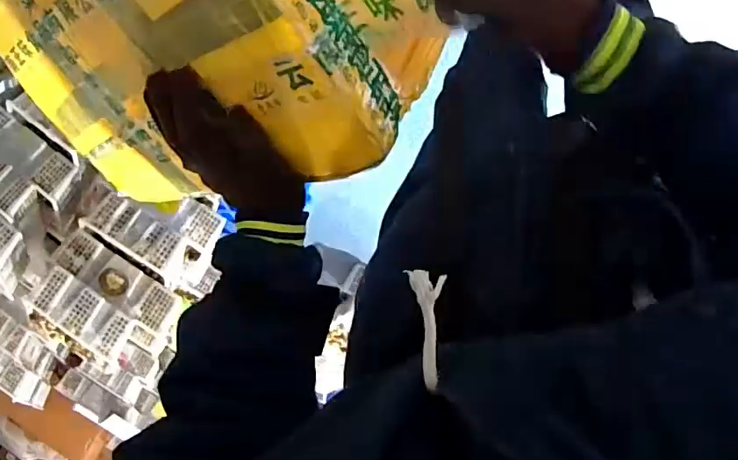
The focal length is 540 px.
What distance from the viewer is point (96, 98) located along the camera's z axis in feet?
1.570

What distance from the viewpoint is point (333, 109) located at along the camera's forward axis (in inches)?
14.30

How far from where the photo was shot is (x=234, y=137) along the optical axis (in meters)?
0.417

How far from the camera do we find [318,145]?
0.401 m

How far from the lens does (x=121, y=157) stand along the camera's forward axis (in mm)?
560

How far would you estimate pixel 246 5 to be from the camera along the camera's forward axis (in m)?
0.306

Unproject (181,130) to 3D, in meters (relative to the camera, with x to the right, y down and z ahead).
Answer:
(-0.155, -0.078, 0.423)

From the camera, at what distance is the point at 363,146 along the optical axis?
387 millimetres

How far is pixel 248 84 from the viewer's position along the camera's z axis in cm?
37.0

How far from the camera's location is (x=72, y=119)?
1.768ft
